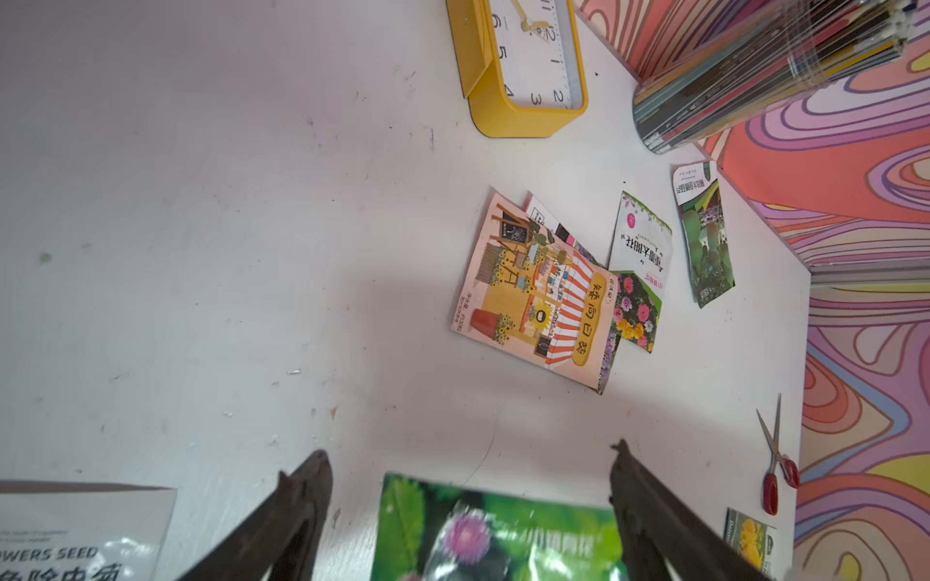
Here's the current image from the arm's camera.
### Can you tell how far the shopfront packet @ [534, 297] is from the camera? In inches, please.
Around 11.6 in.

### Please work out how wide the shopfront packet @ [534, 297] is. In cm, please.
Approximately 11.3 cm.

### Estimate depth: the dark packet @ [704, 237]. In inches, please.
Estimated at 17.4 in.

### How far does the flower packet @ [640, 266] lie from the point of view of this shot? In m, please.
The camera is 0.376 m from the flower packet @ [640, 266].

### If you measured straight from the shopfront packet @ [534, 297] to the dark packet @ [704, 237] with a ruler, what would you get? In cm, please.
Roughly 30.7 cm.

